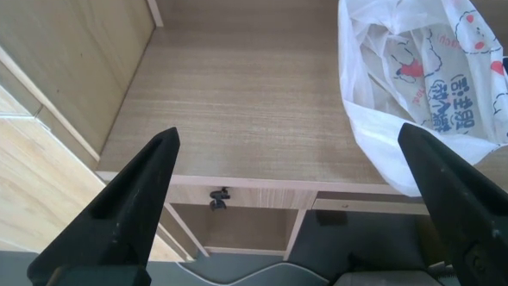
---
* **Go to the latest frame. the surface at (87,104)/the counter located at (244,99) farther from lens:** the counter located at (244,99)
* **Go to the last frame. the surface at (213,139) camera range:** 42.4 centimetres
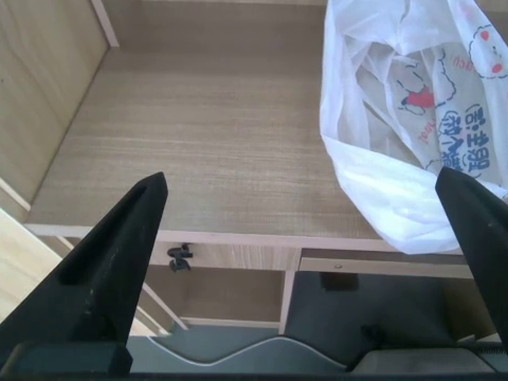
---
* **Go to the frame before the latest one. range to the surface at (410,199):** 46.8 centimetres
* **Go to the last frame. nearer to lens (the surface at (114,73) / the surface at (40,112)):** the surface at (40,112)
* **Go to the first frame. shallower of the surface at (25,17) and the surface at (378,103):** the surface at (25,17)
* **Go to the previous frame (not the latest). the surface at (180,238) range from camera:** 80.5 centimetres
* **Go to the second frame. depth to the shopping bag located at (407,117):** 48.8 centimetres
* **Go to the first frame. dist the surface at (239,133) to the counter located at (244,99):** 7.1 centimetres
